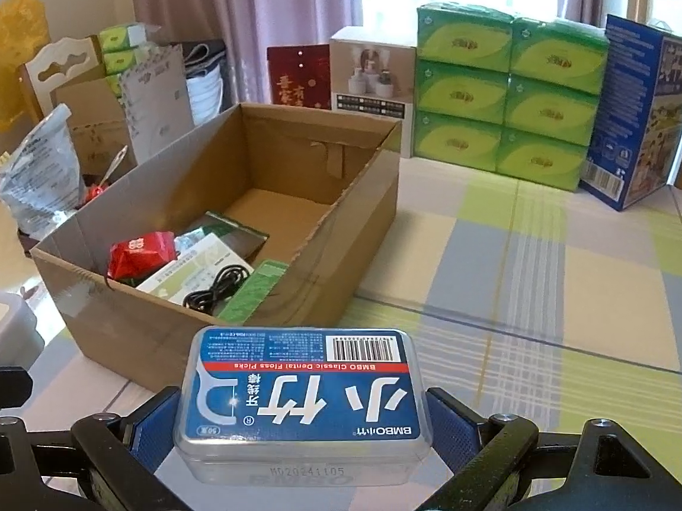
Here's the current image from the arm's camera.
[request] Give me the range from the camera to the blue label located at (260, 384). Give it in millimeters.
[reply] 130 millimeters
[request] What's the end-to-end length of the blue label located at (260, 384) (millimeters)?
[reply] 67 millimeters
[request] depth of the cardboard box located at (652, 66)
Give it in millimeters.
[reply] 380 millimeters
